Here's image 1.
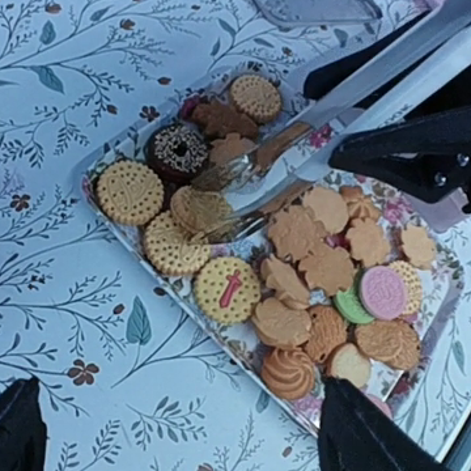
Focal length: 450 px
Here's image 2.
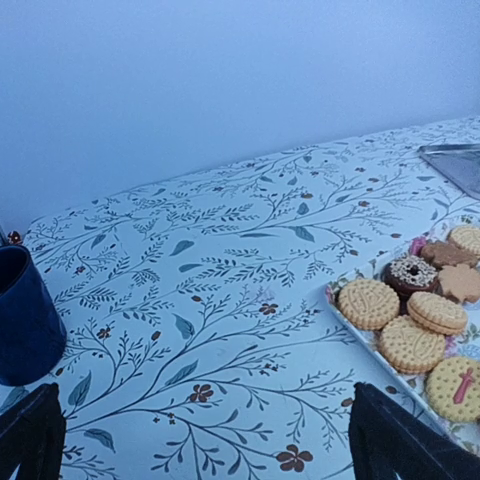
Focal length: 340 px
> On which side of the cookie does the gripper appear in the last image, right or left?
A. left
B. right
A. left
